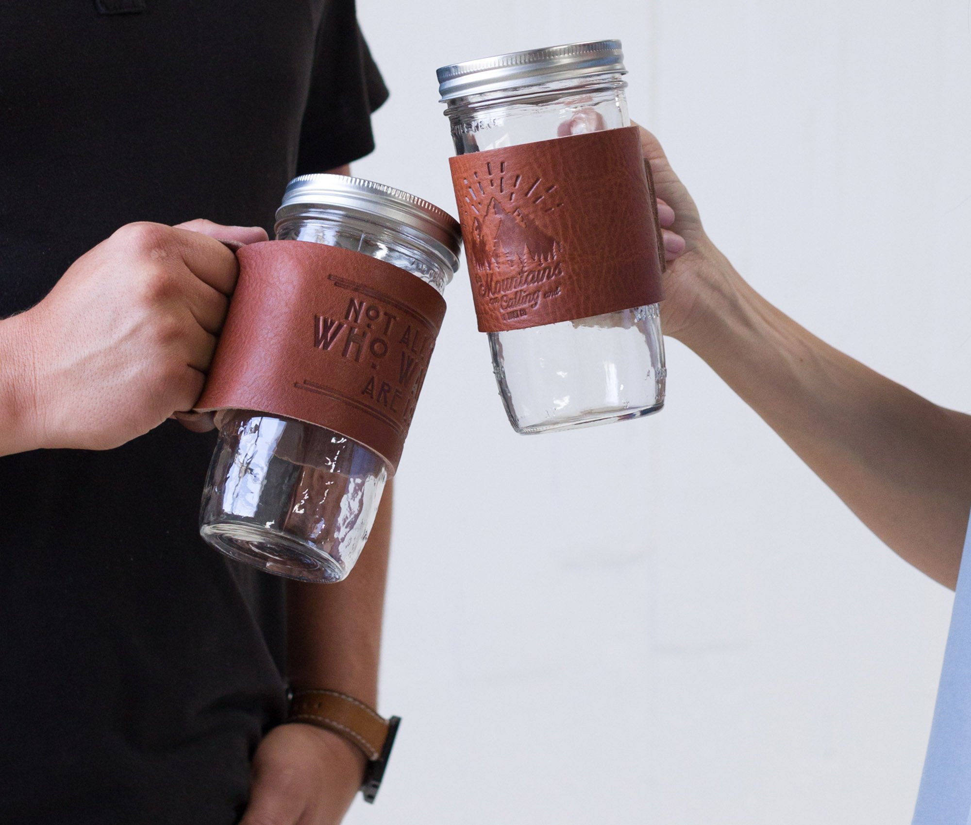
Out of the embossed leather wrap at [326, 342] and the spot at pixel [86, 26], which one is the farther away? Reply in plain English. My answer is the spot at pixel [86, 26].
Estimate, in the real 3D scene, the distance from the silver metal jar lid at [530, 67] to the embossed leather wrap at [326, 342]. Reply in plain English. I'd say 5.7 inches.
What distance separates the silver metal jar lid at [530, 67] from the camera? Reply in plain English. Maybe 24.8 inches.
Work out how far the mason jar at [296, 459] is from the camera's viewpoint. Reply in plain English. I'd say 25.9 inches.
